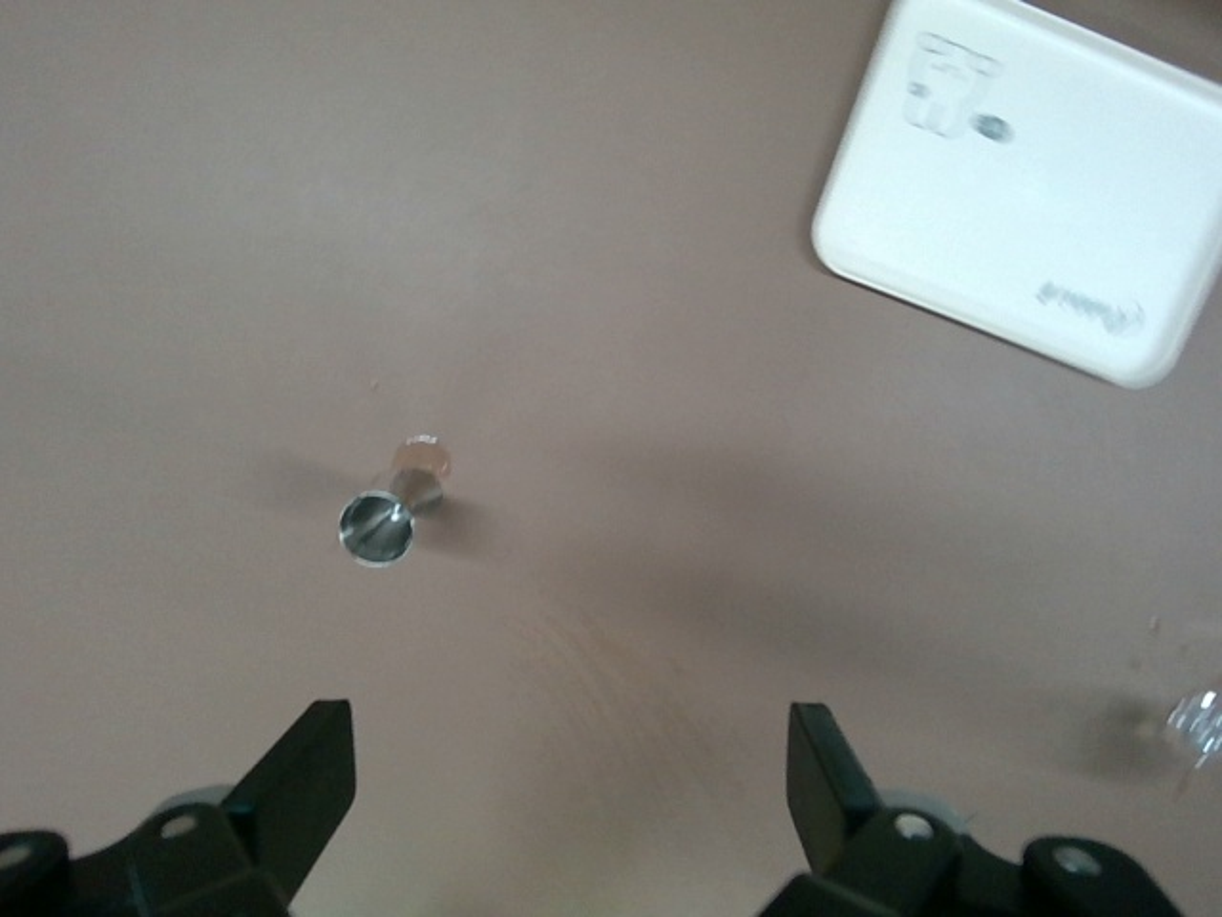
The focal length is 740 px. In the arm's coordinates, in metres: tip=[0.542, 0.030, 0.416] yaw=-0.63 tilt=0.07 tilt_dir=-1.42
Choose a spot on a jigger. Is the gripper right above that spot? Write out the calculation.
Jigger: pixel (386, 514)
Spot straight below the gripper: (577, 471)
Gap right in the picture: about -0.122 m
Gap up in the picture: about -0.010 m
Picture right, in the arm's axes = (cos(yaw), sin(yaw)) = (cos(-0.63), sin(-0.63)) = (0.808, -0.589)
Picture up, in the arm's axes = (-sin(yaw), cos(yaw)) = (0.589, 0.808)
Move = gap right * picture right + gap up * picture up = -0.122 * (0.808, -0.589) + (-0.010) * (0.589, 0.808) = (-0.104, 0.064) m
New position = tip + move = (0.542, 0.030) + (-0.104, 0.064) = (0.438, 0.094) m
Length of the move = sqrt((-0.104)^2 + 0.064^2) = 0.122 m
Lined up (within 0.02 m)? 0.122 >= 0.02, so no
